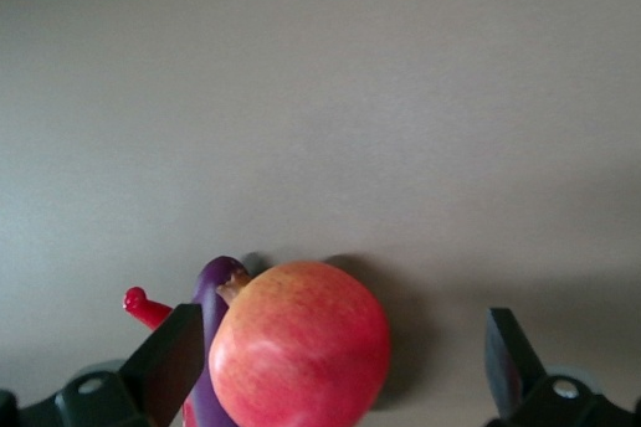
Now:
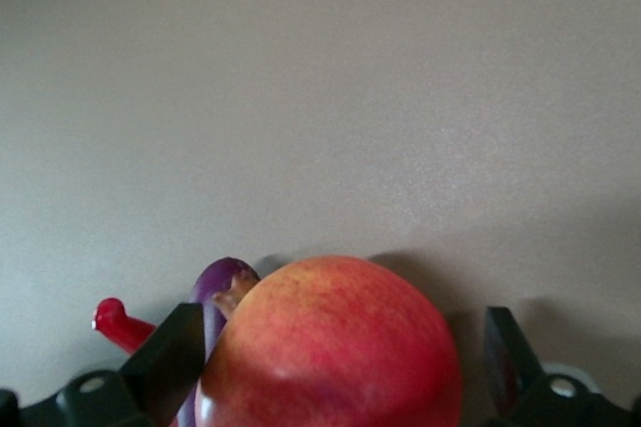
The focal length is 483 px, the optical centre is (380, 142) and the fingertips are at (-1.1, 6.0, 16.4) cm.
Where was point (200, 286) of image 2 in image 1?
[202, 279]
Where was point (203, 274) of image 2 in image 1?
[204, 270]
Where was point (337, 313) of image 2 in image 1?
[307, 305]
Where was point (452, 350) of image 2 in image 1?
[384, 326]
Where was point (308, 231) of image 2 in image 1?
[285, 233]
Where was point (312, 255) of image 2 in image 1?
[290, 257]
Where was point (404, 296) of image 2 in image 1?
[352, 291]
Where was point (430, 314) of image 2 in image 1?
[369, 303]
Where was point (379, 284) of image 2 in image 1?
[336, 284]
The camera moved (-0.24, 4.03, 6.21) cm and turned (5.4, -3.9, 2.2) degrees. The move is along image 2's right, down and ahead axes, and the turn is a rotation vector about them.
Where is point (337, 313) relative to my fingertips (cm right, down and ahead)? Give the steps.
In image 1: (307, 305)
Lens distortion: small
Without the rotation = (307, 305) rotated by (-5.4, 3.9, -2.2) degrees = (346, 358)
Shift in y = 358 - 313 = 45 px
Pixels from centre = 358 - 142 = 216 px
Depth = (focal length * move down - pixels from centre * move ahead) / shift = (483 * 4.03 - 216 * 6.21) / 45 = (1946.49 - 1341.36) / 45 = 605.13 / 45 = 13.4 cm
Right of the camera = (x - centre x) * depth / focal length = (337 - 380) * 13.4 / 483 = -1.2 cm
Down from the camera = (y - centre y) * depth / focal length = (313 - 142) * 13.4 / 483 = 4.7 cm
From the fingertips = (right, down, depth) - fingertips = (-1.2, 4.7, 13.4) - (-1.1, 6.0, 16.4) = (-0.1, -1.3, -3.0) cm
Between the fingers? maybe
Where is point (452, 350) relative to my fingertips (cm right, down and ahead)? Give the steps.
In image 1: (384, 326)
Lens distortion: small
Without the rotation = (384, 326) rotated by (-5.4, 3.9, -2.2) degrees = (426, 380)
Shift in y = 380 - 350 = 30 px
Pixels from centre = 380 - 142 = 238 px
Depth = (focal length * move down - pixels from centre * move ahead) / shift = (483 * 4.03 - 238 * 6.21) / 30 = (1946.49 - 1477.98) / 30 = 468.51 / 30 = 15.6 cm
Right of the camera = (x - centre x) * depth / focal length = (452 - 380) * 15.6 / 483 = 2.3 cm
Down from the camera = (y - centre y) * depth / focal length = (350 - 142) * 15.6 / 483 = 6.7 cm
From the fingertips = (right, down, depth) - fingertips = (2.3, 6.7, 15.6) - (-1.1, 6.0, 16.4) = (3.4, 0.7, -0.8) cm
Between the fingers? maybe
